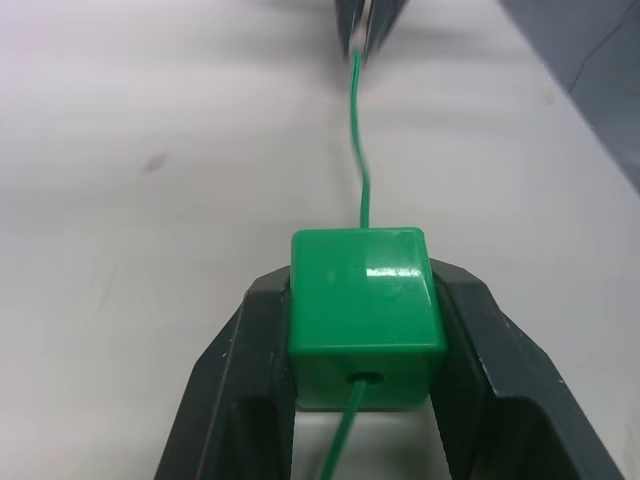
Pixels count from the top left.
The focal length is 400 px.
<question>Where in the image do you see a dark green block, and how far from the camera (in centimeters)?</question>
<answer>[366, 304], 7.4 cm</answer>
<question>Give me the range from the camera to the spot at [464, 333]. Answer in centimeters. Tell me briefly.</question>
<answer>Relative to the camera, the spot at [464, 333] sits at a depth of 6.4 cm.</answer>
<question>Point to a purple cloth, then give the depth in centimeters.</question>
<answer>I can't find the purple cloth in this picture.</answer>
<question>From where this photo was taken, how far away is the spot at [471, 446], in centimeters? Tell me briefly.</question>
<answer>The spot at [471, 446] appears at a camera distance of 6.3 cm.</answer>
